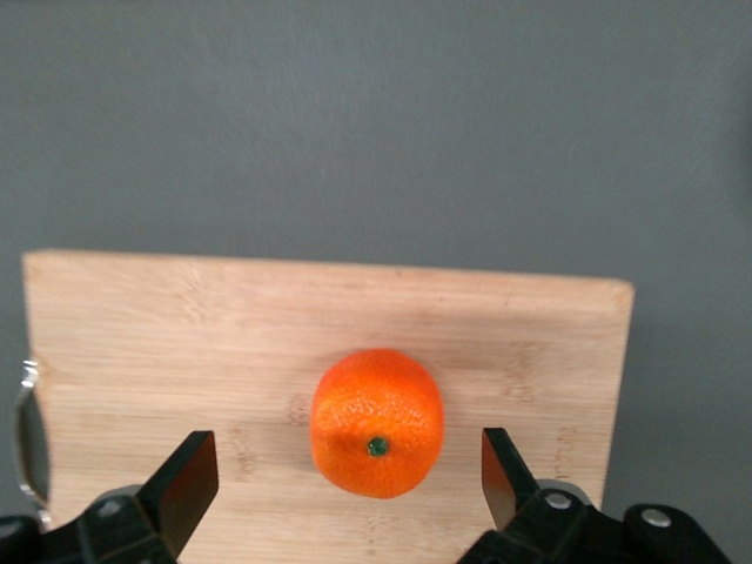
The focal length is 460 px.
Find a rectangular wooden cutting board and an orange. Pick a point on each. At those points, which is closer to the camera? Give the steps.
Rectangular wooden cutting board: at (155, 347), depth: about 25.4 cm
Orange: at (377, 410), depth: about 20.4 cm
Depths: 20.4 < 25.4
Answer: orange
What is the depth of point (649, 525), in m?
0.09
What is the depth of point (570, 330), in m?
0.25
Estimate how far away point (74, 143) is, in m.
0.25
